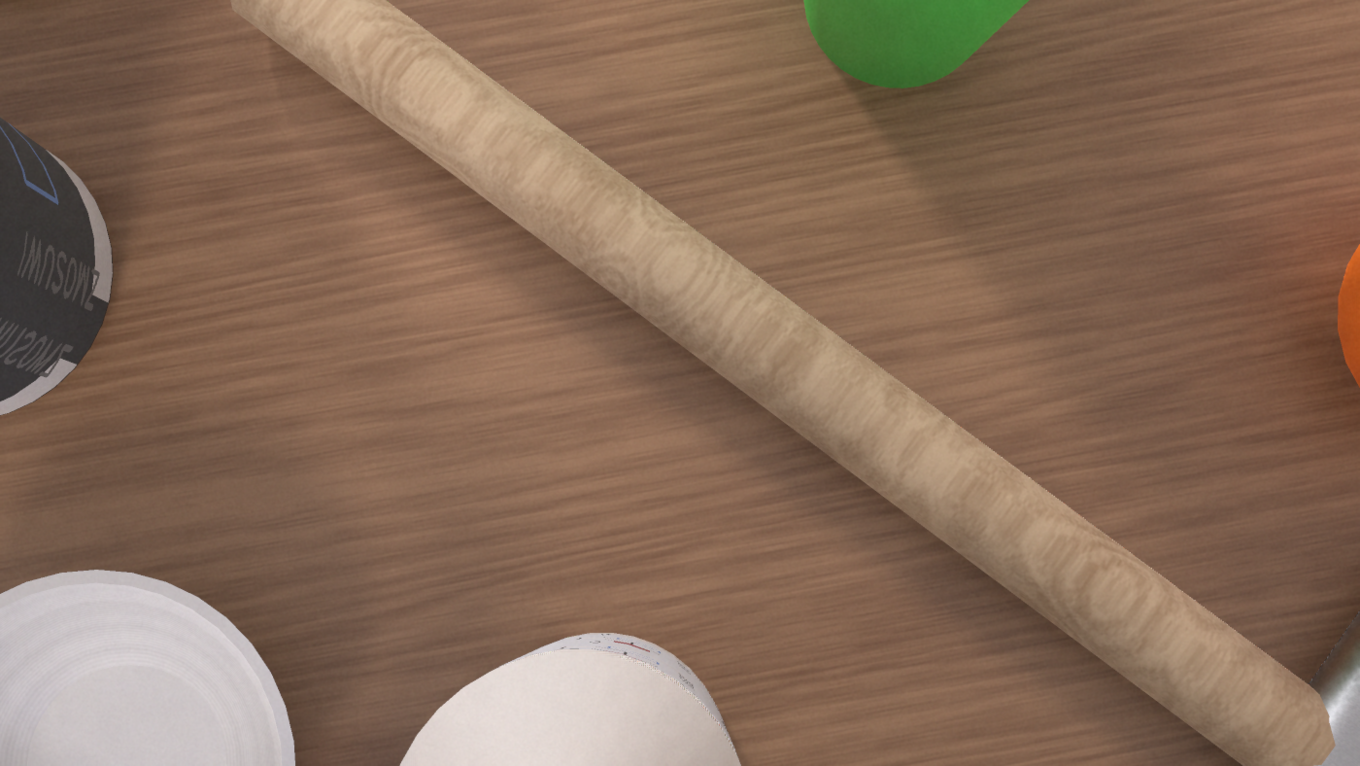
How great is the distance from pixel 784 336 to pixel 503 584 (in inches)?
3.67

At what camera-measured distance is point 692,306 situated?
1.344 ft

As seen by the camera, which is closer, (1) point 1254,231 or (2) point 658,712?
(2) point 658,712

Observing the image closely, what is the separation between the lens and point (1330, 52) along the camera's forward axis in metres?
0.443

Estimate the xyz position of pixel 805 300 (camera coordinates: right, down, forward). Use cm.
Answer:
(3.2, -2.1, 43.5)

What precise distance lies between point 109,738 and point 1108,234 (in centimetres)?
27.7

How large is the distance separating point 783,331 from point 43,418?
7.32 inches

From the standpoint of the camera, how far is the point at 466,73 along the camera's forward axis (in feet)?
1.372

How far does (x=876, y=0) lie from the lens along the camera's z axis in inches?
14.29

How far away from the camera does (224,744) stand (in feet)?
1.367

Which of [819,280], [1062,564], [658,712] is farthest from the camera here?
[819,280]

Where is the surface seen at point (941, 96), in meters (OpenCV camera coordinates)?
(0.067, -0.073, 0.441)

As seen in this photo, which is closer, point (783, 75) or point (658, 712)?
point (658, 712)

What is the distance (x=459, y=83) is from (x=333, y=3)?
0.119 ft

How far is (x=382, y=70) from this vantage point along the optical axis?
1.363 feet

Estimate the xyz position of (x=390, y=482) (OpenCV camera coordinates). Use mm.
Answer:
(-72, 25, 429)

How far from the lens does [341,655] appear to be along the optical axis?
42.4cm

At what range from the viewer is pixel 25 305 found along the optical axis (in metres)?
0.381

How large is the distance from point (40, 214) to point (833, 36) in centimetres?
18.8

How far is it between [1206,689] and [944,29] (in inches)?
6.43

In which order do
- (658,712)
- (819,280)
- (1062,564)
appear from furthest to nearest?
1. (819,280)
2. (1062,564)
3. (658,712)

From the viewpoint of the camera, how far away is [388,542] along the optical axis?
0.427 m

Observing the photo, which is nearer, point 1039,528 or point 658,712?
point 658,712
